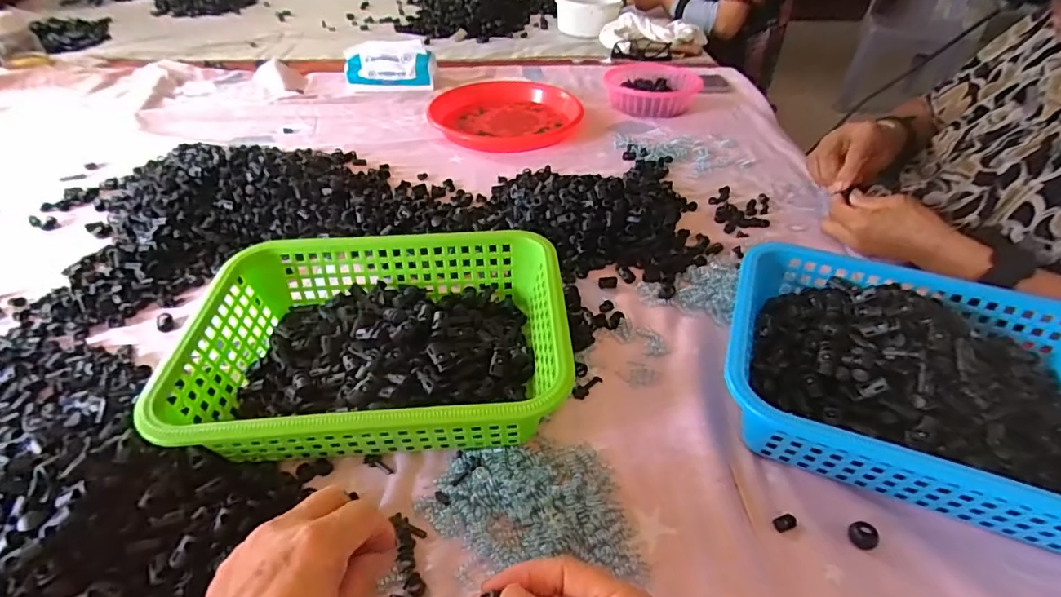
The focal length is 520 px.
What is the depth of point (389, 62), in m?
0.94
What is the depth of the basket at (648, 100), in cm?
93.0
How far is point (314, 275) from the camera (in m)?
0.41
